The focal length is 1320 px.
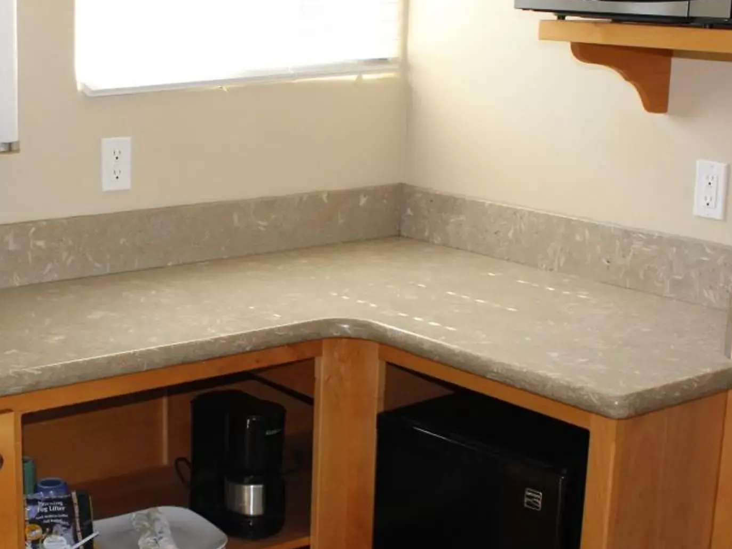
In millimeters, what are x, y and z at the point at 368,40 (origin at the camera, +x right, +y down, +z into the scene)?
(3, -558, 3176)

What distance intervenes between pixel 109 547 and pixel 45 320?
481mm

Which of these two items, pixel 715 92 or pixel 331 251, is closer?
pixel 715 92

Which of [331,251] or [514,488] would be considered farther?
[331,251]

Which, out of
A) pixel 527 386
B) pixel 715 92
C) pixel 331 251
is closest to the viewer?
pixel 527 386

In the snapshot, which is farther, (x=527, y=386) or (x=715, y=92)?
(x=715, y=92)

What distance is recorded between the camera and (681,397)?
2206mm

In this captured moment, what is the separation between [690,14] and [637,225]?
1.99 ft

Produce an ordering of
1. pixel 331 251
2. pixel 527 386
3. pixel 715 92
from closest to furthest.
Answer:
pixel 527 386, pixel 715 92, pixel 331 251

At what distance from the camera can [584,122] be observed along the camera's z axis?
2.85 meters

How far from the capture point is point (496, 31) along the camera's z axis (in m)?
3.00

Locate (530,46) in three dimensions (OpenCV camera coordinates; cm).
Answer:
(35, -50, 293)

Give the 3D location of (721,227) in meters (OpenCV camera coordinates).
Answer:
(0.68, -0.09, 2.65)

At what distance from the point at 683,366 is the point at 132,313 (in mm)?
990

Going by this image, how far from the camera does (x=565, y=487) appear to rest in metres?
2.19

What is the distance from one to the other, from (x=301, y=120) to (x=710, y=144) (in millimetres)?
931

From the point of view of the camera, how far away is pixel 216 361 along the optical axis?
92.3 inches

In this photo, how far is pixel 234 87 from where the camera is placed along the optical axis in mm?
2952

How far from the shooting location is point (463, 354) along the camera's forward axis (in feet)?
7.53

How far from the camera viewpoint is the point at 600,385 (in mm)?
2141

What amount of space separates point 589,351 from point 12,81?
117 centimetres

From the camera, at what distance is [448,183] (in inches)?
125

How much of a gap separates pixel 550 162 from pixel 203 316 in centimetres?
91
